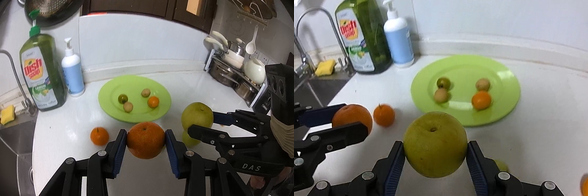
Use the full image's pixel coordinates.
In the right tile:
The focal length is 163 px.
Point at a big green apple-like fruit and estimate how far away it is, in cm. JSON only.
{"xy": [435, 144], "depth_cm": 9.9}
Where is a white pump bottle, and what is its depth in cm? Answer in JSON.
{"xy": [398, 41], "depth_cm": 37.2}
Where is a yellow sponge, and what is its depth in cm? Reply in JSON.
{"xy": [325, 67], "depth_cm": 51.5}
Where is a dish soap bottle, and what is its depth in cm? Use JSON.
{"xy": [363, 35], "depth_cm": 34.4}
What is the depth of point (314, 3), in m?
0.414
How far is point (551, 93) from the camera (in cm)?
29.5
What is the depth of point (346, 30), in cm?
33.6
